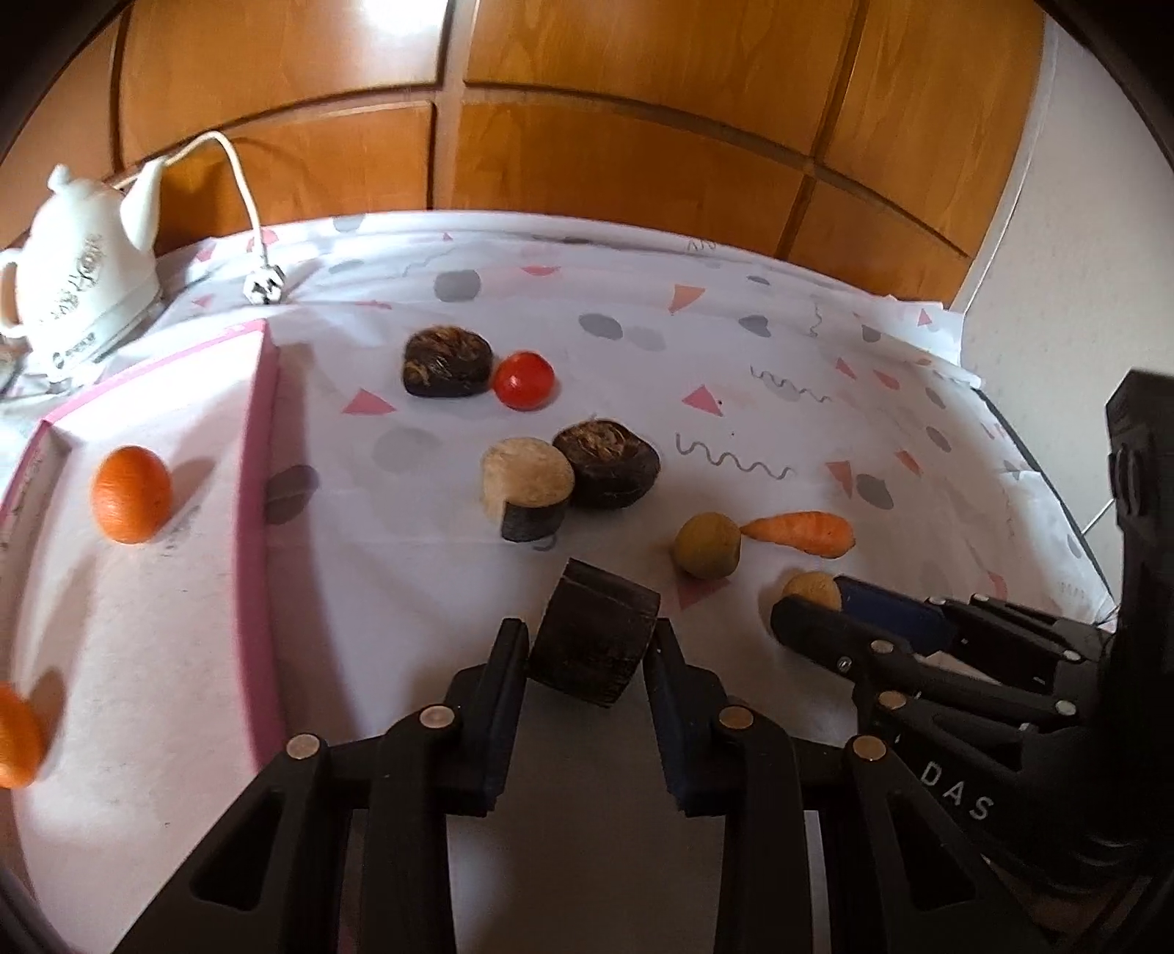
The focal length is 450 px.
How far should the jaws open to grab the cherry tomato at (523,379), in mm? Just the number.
28
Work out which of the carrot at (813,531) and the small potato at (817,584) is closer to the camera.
small potato
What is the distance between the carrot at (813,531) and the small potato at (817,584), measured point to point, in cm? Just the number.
3.7
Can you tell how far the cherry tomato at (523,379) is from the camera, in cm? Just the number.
20.0
